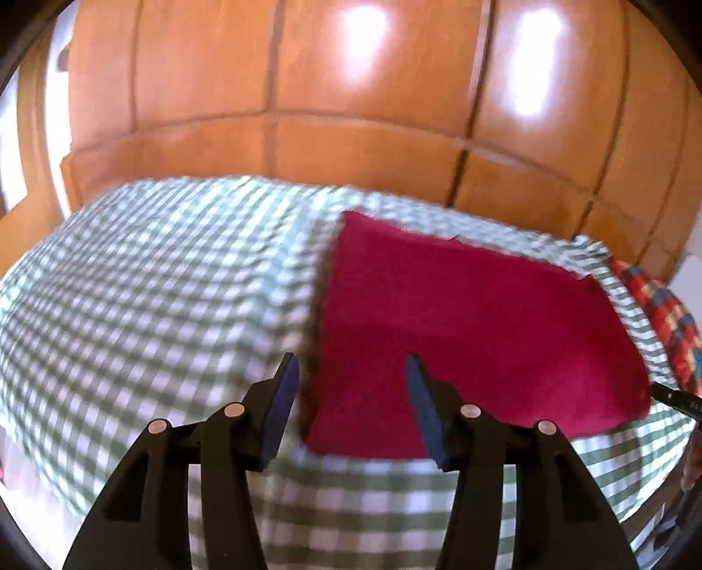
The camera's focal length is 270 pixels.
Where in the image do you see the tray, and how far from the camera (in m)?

I can't find the tray in this picture.

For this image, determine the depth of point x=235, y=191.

Somewhere near 0.442 m.

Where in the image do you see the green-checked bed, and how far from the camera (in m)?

x=154, y=285, 0.261 m

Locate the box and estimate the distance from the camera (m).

No box in view, so I can't say.

